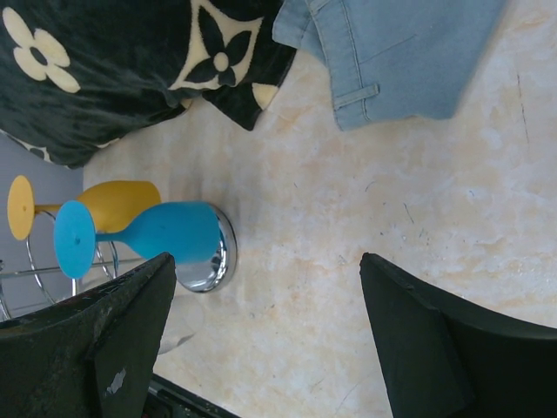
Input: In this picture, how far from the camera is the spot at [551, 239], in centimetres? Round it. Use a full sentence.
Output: The spot at [551, 239] appears at a camera distance of 31 cm.
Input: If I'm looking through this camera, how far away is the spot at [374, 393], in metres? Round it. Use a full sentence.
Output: The depth of the spot at [374, 393] is 0.41 m.
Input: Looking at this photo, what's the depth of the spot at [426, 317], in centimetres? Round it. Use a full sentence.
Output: The spot at [426, 317] sits 9 cm from the camera.
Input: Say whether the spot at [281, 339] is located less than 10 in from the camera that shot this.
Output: no
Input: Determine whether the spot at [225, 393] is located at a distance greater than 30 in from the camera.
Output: no
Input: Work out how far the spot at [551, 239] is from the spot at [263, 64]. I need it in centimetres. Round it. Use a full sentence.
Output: From the spot at [551, 239] to the spot at [263, 64] it is 39 cm.
